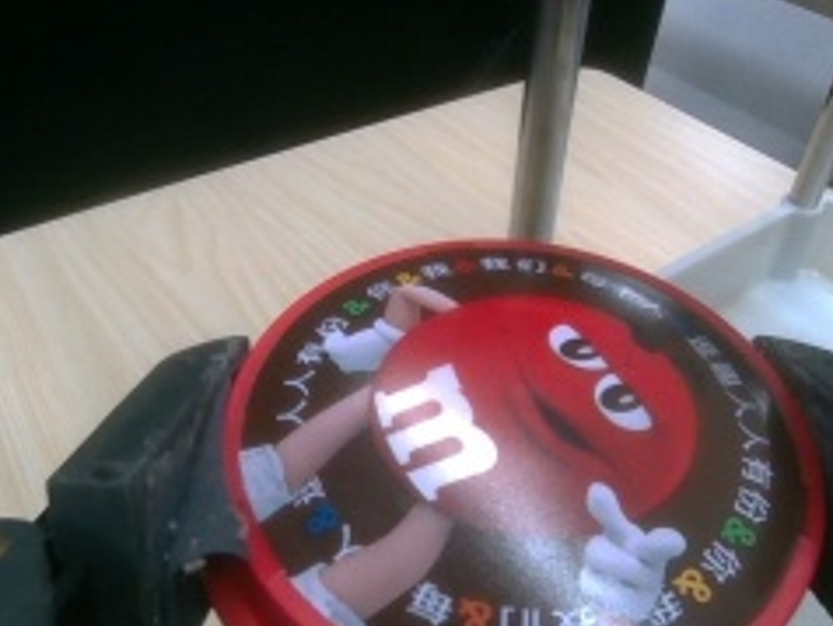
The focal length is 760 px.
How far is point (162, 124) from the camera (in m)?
0.880
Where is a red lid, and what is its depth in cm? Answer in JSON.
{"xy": [526, 484], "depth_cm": 7.7}
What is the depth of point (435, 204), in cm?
43.9
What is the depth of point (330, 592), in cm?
6.9
